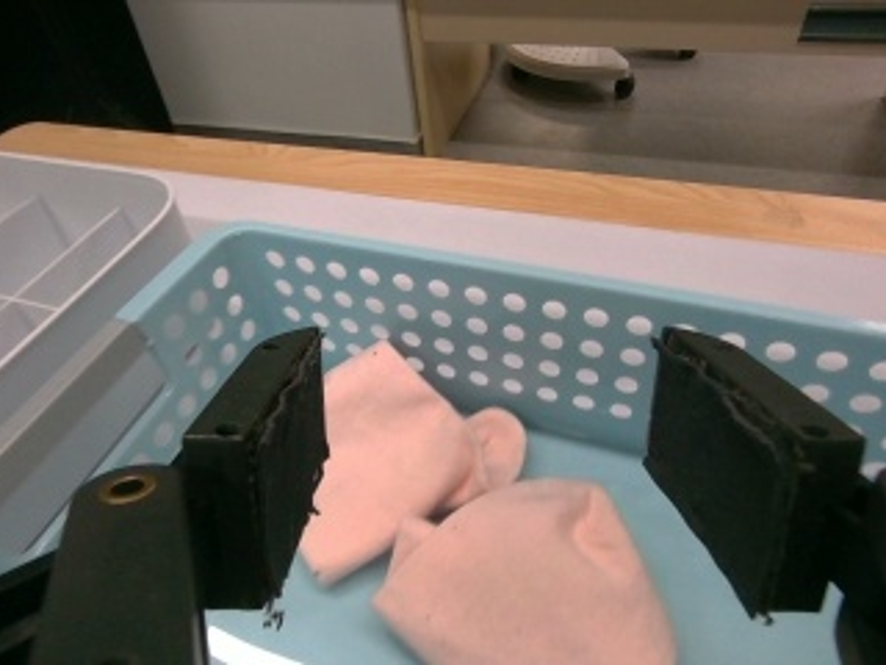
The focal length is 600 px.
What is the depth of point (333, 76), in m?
1.454
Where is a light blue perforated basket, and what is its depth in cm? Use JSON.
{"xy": [521, 336], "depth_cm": 23.2}
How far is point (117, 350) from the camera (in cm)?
21.2
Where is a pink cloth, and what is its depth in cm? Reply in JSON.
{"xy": [516, 586], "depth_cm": 18.7}
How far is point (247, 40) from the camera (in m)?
1.452
